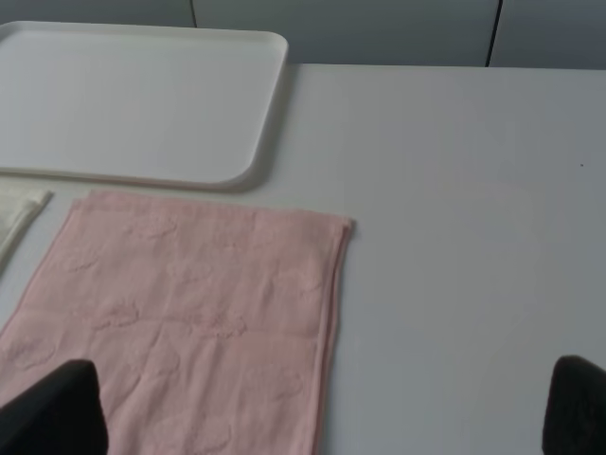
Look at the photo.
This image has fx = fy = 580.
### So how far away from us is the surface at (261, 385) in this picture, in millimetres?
approx. 399 mm

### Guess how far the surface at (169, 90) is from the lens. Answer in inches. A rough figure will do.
approx. 25 in

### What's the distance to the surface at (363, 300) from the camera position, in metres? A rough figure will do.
approx. 0.45 m

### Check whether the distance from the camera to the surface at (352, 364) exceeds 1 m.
no

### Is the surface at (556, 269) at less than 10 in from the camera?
no

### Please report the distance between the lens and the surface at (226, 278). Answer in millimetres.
approx. 459 mm

